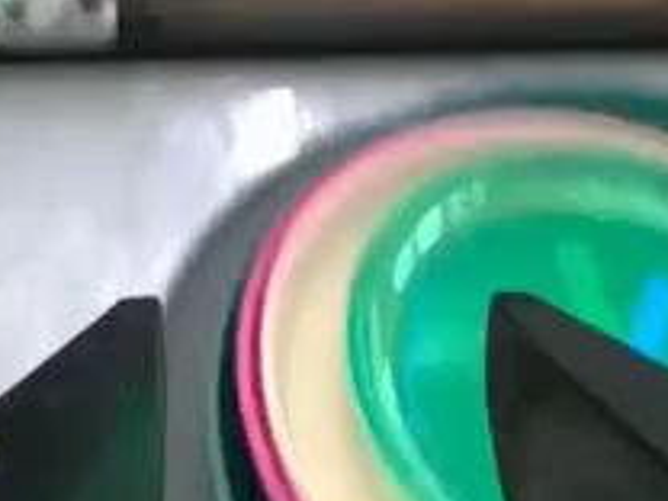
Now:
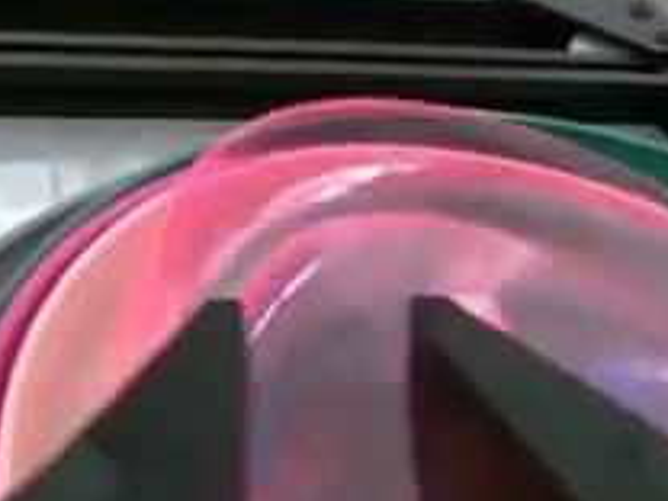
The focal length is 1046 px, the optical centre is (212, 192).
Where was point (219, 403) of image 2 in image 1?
on the gripper
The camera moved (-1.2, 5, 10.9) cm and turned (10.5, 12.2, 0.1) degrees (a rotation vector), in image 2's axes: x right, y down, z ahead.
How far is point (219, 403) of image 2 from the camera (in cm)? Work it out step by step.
Match in image 1: it moves with the camera, so can't triangulate
Depth ≈ 8.0 cm
